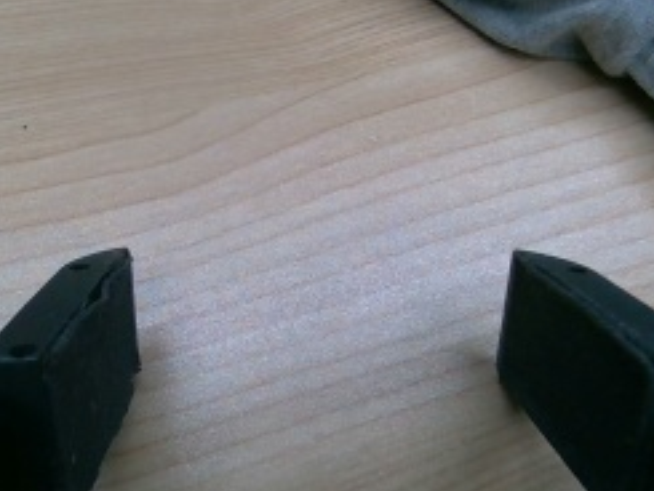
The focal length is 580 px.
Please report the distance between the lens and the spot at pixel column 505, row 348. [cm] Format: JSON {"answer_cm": 9.9}
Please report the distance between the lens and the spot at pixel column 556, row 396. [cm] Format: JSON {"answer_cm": 8.3}
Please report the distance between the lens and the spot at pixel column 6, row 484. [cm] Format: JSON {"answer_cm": 6.3}
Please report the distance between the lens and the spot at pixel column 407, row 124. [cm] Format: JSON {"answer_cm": 13.8}
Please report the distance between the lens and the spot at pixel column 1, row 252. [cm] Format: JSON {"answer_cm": 11.2}
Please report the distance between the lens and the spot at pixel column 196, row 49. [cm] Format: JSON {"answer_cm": 14.6}
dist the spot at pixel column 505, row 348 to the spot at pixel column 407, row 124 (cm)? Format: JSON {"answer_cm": 6.1}
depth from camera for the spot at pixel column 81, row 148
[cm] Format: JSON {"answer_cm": 12.7}
